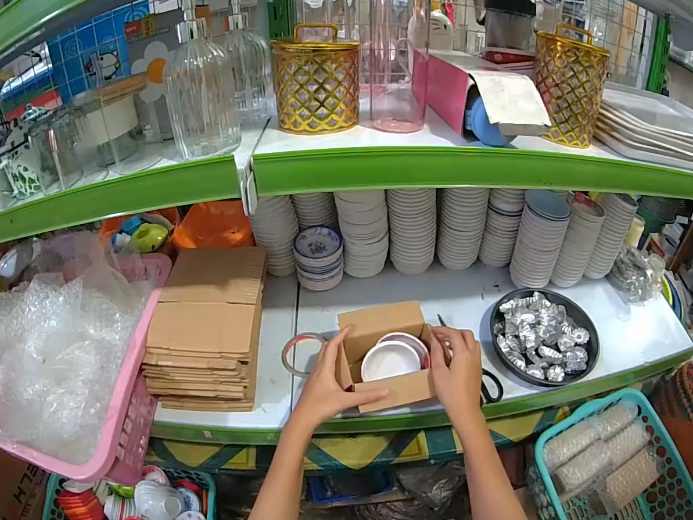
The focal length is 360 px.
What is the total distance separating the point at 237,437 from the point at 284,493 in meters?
0.190

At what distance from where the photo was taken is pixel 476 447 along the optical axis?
381mm

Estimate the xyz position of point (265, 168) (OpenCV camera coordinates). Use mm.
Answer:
(-83, -93, 348)

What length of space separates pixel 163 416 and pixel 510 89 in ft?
2.172

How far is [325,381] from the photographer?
17.97 inches

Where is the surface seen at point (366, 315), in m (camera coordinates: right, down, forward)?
(0.030, 0.082, 0.526)

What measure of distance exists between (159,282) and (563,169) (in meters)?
0.589

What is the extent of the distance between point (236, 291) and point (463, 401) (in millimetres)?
349

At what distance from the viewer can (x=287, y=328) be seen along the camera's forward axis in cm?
62.5

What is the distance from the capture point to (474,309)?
2.086 feet

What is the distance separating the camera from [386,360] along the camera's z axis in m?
0.507

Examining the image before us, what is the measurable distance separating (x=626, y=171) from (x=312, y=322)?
1.797 ft

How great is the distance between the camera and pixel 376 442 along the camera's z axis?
0.575m

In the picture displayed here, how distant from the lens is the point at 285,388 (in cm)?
53.2

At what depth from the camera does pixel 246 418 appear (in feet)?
1.621

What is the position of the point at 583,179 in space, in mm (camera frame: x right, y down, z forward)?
(266, -92, 328)

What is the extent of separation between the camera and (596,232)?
0.576 m
